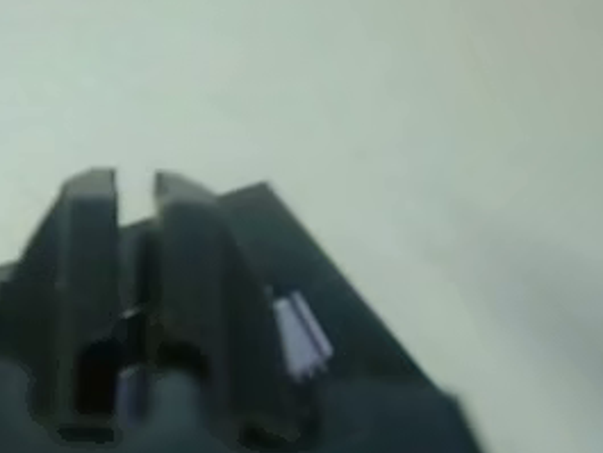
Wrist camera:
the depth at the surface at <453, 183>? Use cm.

18.8 centimeters

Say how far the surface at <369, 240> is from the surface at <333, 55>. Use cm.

6.5 centimeters

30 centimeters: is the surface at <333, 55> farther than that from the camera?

nope

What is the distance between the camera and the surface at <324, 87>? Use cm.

19.1 centimeters

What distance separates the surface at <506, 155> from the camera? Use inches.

8.1 inches

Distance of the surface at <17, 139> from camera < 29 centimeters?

yep

